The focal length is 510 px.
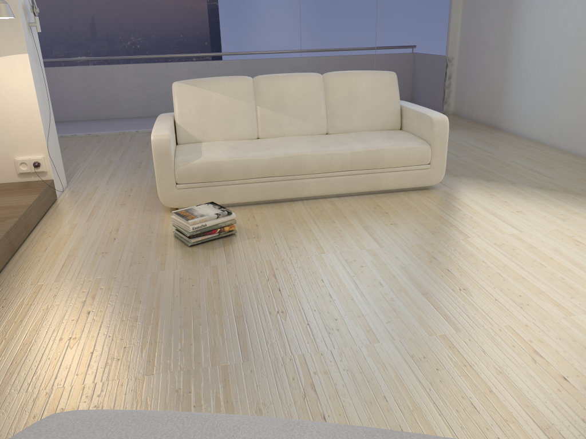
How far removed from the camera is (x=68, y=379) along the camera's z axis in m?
1.91

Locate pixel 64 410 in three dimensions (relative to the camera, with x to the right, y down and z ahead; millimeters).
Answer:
(-791, 661, 1757)

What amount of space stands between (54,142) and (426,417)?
140 inches

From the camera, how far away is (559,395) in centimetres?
176

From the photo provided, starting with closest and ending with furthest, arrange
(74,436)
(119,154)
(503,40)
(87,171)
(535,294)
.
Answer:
1. (74,436)
2. (535,294)
3. (87,171)
4. (119,154)
5. (503,40)

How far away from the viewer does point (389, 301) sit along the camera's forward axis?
7.81 feet

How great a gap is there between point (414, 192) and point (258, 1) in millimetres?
3595

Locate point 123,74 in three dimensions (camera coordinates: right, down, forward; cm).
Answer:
(-240, -206, 717)

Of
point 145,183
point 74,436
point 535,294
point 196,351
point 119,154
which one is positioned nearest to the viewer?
point 74,436

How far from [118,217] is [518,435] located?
112 inches

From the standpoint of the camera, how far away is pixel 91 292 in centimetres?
254

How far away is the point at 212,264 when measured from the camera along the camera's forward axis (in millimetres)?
2806

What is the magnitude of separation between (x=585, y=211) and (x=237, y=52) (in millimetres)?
4436

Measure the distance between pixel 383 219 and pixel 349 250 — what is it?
0.56 m

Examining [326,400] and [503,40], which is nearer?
[326,400]

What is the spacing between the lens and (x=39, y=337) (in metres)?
2.18

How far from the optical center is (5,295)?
2.53 meters

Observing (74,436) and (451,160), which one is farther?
(451,160)

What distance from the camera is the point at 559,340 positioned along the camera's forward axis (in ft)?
6.73

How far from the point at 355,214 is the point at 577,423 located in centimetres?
204

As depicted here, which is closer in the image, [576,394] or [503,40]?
[576,394]

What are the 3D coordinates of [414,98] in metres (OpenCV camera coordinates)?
(1.67, -1.67, 6.96)

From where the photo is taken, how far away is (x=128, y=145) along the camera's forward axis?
5764mm
